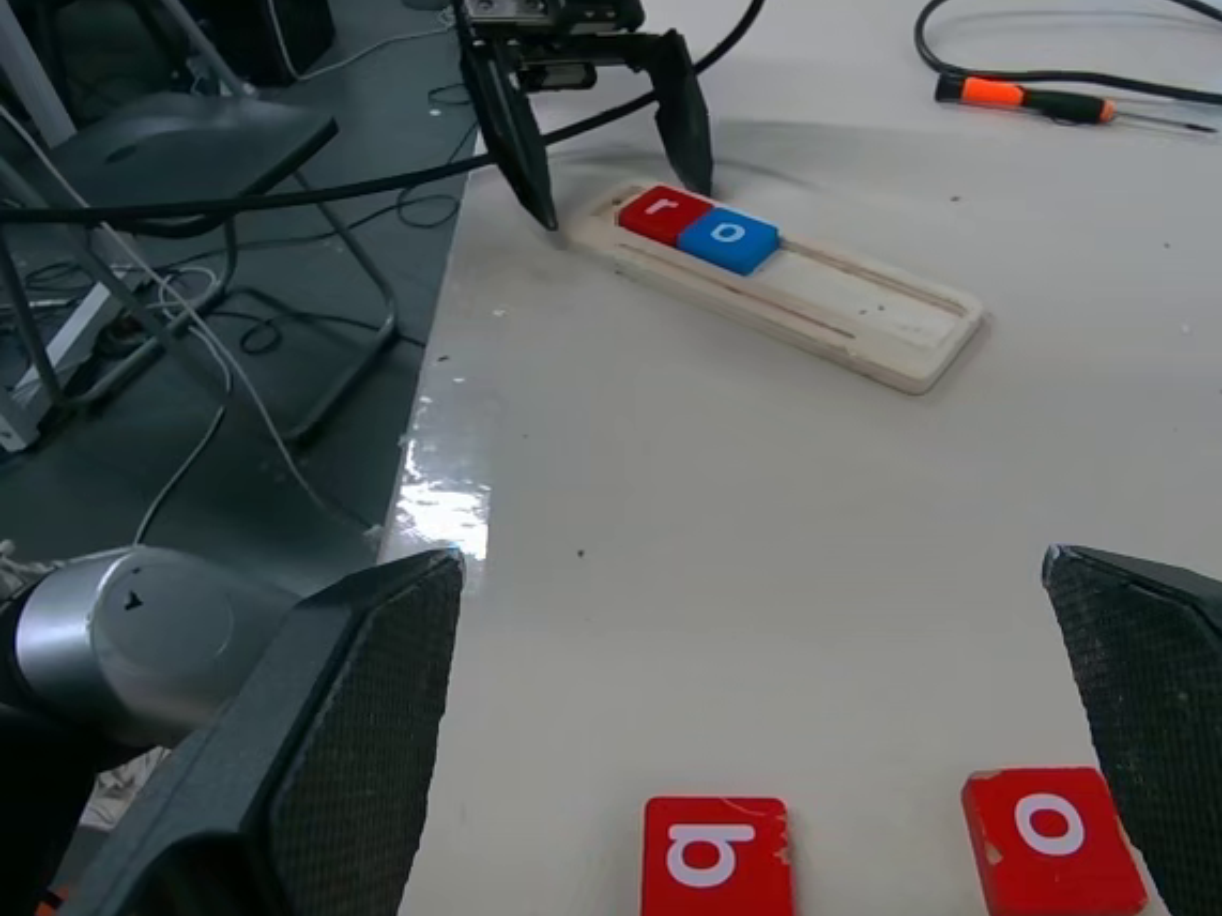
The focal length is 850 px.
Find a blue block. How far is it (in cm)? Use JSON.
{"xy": [724, 238], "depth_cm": 34.3}
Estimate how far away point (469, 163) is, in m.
0.400
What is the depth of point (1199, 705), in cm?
7.3
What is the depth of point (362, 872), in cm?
6.9
